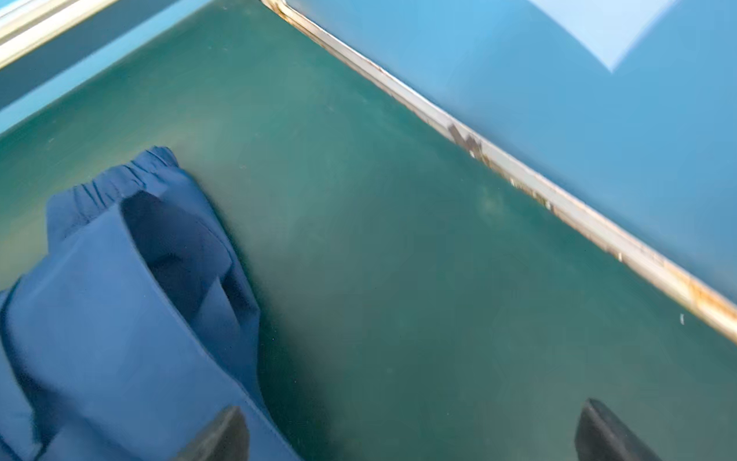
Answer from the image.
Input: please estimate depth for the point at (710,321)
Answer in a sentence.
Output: I'd say 208 mm.
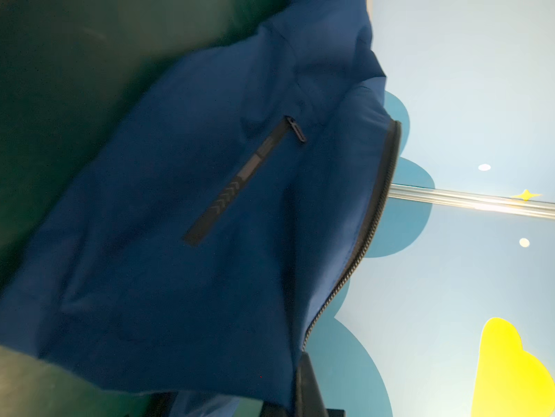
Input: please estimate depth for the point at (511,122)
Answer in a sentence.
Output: I'd say 459 mm.
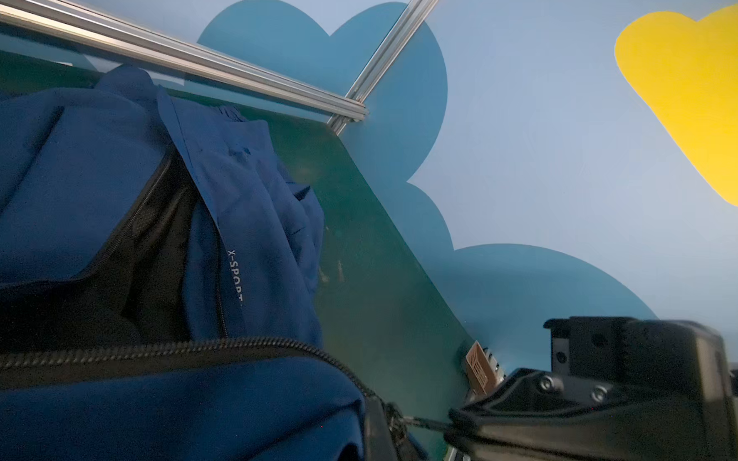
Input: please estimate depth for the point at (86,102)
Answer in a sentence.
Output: I'd say 234 mm.
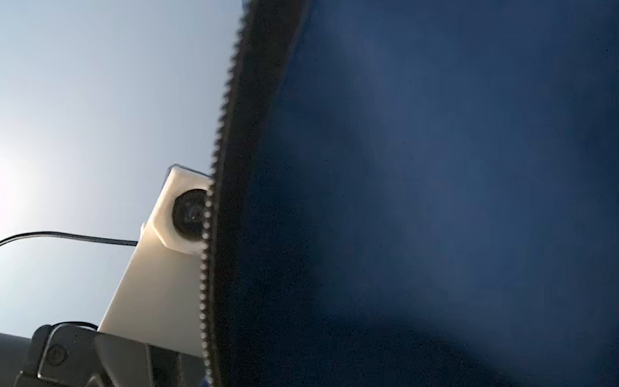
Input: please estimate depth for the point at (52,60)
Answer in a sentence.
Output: I'd say 497 mm.
